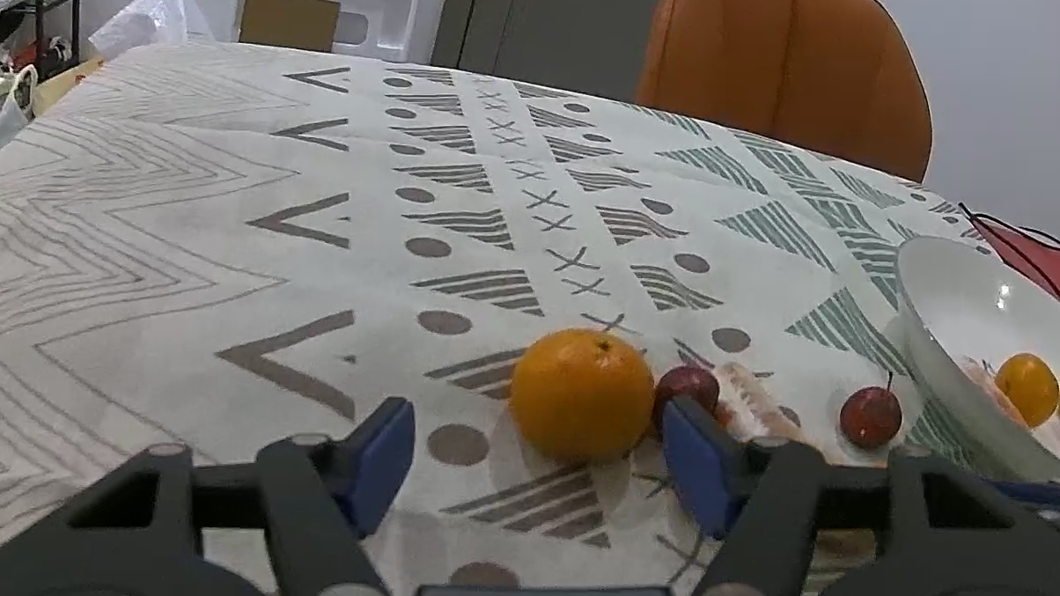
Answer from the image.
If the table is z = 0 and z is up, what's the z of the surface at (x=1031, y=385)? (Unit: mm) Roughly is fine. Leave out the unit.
26
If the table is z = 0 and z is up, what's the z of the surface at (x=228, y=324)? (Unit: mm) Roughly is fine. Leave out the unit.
0
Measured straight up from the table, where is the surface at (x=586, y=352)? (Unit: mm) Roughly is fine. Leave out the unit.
29
